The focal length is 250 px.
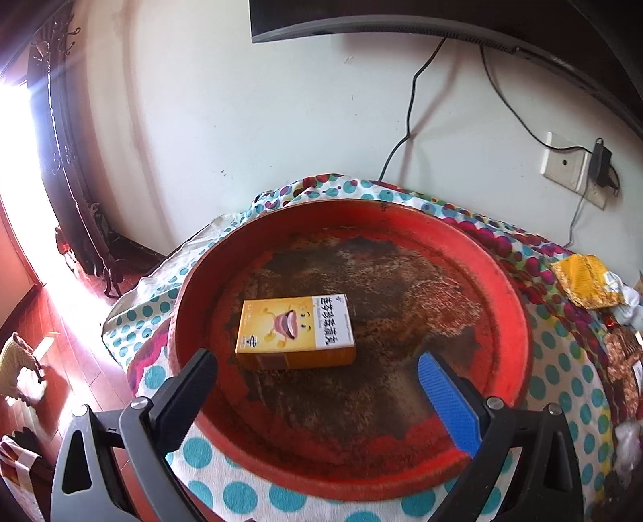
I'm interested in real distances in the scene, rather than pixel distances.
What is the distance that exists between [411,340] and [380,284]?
0.075 m

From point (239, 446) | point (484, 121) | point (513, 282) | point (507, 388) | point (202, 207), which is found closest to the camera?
point (239, 446)

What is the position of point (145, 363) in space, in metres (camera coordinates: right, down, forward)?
(-0.165, 0.084, 0.185)

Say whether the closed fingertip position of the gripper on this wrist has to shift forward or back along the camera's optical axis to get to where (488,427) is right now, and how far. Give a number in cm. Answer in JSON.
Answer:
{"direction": "back", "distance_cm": 7.9}

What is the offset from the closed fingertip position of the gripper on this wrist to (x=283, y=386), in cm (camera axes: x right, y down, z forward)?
(-2.6, 4.9, 4.6)

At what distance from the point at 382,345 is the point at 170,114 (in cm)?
86.2

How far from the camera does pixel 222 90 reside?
0.450 meters

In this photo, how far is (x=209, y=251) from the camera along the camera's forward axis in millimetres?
246

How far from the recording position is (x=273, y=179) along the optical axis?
0.564m

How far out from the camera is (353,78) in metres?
0.335

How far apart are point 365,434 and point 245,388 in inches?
3.81

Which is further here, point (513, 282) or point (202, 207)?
point (202, 207)

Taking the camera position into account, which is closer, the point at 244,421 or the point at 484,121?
the point at 244,421

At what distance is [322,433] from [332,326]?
8.0cm

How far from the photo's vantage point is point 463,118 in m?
0.295

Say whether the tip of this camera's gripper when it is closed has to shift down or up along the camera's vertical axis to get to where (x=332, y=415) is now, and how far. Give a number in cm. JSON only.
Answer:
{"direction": "down", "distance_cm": 6.5}

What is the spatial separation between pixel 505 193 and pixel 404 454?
43.9cm

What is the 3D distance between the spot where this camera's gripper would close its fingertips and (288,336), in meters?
0.049

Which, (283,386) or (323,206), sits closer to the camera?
(283,386)

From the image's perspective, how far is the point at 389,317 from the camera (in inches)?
8.77

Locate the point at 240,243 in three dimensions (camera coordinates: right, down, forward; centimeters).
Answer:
(-9.1, -4.0, 28.1)

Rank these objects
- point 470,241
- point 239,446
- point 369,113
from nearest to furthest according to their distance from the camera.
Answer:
point 239,446
point 470,241
point 369,113

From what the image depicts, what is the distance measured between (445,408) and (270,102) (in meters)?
0.578

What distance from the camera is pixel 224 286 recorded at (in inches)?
10.12

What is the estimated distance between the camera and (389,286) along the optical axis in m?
0.253

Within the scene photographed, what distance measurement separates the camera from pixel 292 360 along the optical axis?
0.576 feet

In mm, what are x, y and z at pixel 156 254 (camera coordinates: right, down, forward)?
(-974, -135, 1271)
